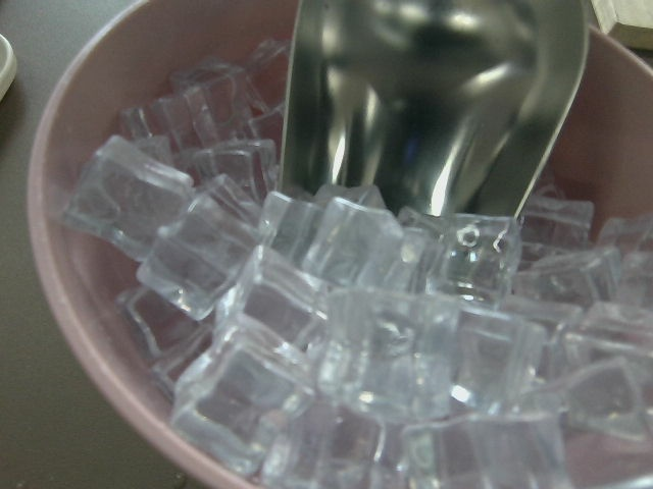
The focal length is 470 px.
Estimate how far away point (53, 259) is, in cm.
9.3
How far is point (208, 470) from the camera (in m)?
0.07
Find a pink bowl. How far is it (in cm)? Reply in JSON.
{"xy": [159, 36], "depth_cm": 18.0}
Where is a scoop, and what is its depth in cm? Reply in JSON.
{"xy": [459, 140], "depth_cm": 14.4}
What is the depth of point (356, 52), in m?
0.17
